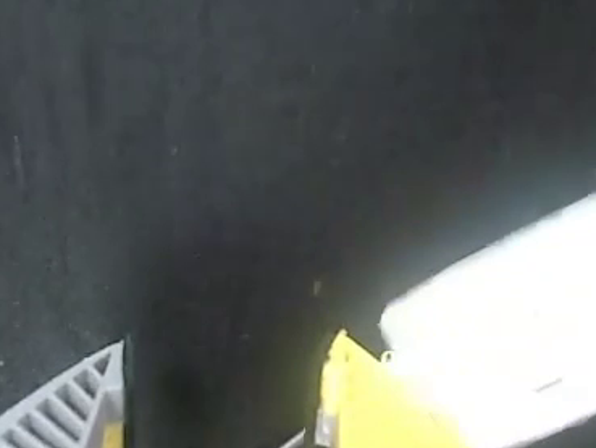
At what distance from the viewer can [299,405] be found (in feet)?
0.454

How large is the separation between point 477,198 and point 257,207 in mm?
42

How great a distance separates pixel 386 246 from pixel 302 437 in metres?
0.039

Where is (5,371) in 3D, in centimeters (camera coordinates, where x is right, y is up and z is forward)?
(-5.3, -2.7, 12.8)

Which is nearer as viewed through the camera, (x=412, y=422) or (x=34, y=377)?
(x=412, y=422)

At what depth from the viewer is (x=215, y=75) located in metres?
0.134

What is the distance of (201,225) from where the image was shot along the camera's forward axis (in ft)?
0.440

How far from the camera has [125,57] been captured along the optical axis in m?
0.131

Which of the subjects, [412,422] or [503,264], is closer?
[412,422]

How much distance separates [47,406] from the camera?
0.348 feet

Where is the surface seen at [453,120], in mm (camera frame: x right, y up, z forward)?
(29, 19, 143)

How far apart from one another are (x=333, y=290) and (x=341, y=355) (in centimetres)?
2.0

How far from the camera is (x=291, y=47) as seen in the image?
0.449 ft

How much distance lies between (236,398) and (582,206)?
0.246 feet

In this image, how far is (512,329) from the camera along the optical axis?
0.131m

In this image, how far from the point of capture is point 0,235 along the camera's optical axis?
0.127 metres

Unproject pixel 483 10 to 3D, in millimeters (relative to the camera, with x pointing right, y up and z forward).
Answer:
(34, 39, 144)

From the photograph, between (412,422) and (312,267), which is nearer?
(412,422)

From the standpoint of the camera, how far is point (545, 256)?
13.1 centimetres
